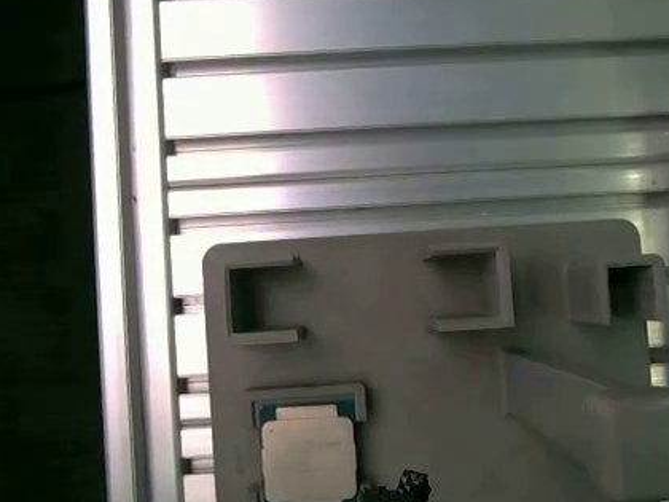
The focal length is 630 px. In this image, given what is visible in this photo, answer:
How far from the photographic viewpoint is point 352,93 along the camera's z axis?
0.322 metres

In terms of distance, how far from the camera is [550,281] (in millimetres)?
310

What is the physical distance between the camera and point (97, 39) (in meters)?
0.323

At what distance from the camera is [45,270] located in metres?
1.154

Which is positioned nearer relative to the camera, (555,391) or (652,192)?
(555,391)

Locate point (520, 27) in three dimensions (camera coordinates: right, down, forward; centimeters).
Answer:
(9.5, -11.4, 32.3)

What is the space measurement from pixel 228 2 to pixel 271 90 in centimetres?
5.1

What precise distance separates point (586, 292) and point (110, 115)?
0.246m

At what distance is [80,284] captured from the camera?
1151 mm

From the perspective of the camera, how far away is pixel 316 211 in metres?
0.320

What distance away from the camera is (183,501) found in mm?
312

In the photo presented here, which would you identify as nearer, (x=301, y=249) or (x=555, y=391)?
(x=555, y=391)

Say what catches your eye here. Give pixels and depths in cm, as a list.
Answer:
- cpu [308, 454]: 29.0 cm

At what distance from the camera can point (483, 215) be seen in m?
0.319

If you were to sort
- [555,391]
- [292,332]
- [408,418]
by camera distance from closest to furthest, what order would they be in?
[555,391] < [292,332] < [408,418]

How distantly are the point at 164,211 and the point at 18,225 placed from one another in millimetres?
972

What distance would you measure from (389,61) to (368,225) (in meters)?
0.084

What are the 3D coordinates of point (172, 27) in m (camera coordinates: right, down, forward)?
(-0.082, -0.113, 0.325)
